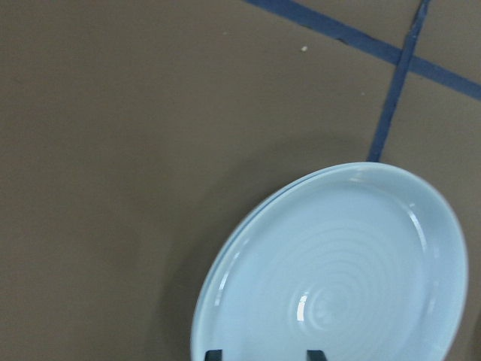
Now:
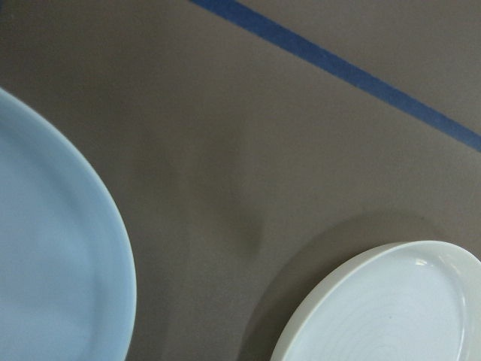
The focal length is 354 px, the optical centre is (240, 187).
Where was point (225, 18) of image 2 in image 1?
out of view
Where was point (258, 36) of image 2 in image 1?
out of view
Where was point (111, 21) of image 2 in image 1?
[438, 118]
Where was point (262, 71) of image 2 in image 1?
out of view
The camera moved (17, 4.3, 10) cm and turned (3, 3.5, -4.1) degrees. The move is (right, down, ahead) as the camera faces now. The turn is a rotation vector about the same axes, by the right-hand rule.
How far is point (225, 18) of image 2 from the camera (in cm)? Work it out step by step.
In image 1: out of view, so can't triangulate
Depth by eye ≈ 15.9 cm
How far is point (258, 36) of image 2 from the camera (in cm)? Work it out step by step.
In image 1: out of view, so can't triangulate
Depth by eye ≈ 16.6 cm
